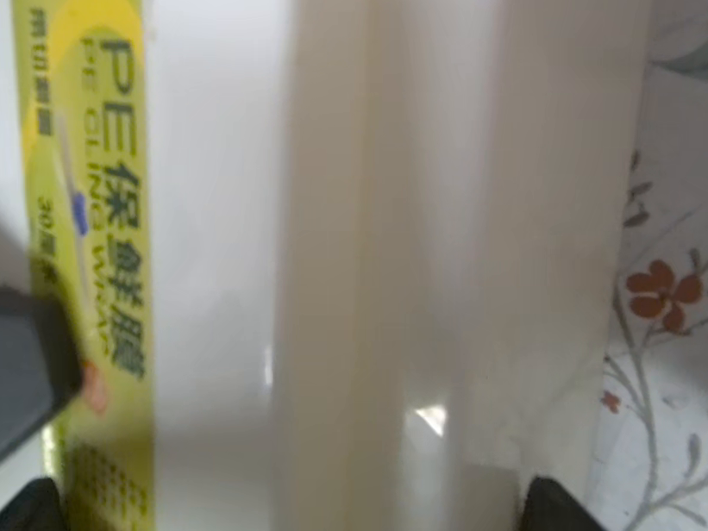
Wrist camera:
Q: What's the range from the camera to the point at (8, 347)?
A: 7.9 cm
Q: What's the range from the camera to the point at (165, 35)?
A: 6.0 cm
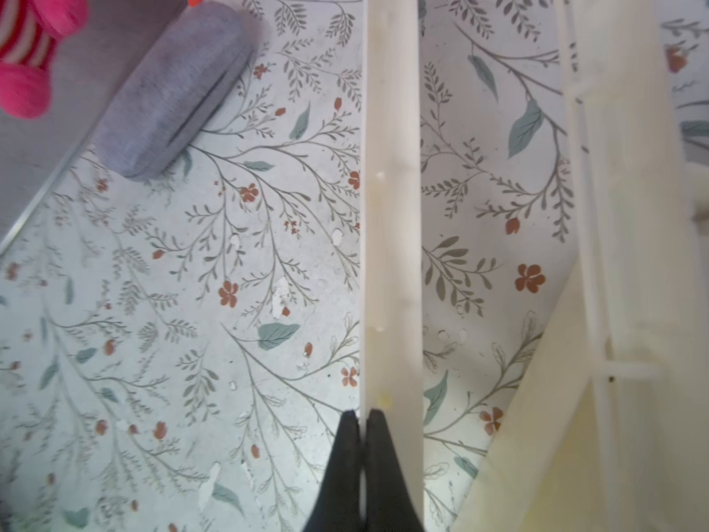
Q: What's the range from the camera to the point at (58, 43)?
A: 26.0 cm
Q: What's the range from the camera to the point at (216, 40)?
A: 23.7 cm
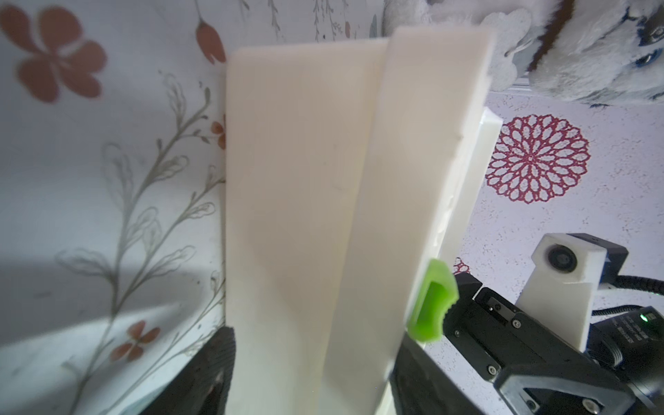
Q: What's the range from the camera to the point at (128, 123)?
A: 6.2 cm
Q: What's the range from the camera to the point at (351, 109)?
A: 5.9 cm
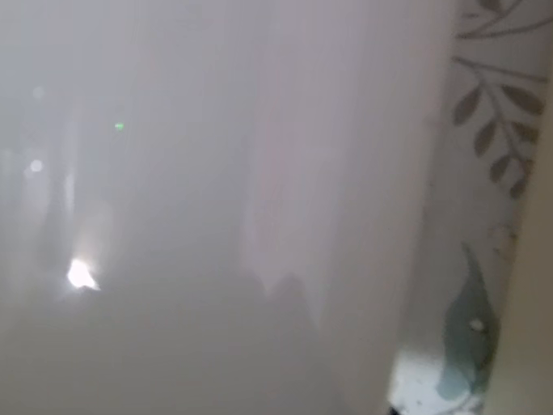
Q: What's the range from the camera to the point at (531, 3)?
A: 10.8 cm
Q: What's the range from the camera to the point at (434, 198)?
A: 11.9 cm
